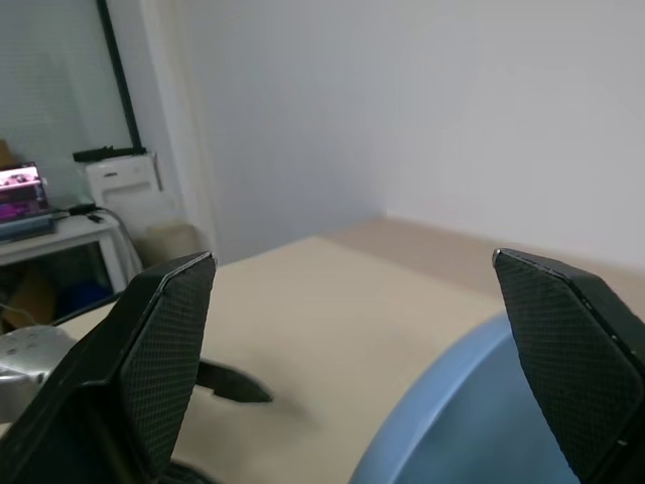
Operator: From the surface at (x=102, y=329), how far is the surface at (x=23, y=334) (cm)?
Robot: approx. 29.8 centimeters
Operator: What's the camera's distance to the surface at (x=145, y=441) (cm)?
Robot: approx. 6.3 centimeters
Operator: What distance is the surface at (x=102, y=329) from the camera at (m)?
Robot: approx. 0.064 meters
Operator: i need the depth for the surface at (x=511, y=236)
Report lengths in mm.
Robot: approx. 635 millimeters
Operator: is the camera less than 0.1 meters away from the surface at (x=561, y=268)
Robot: yes
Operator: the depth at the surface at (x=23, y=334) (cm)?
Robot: approx. 29.2 centimeters
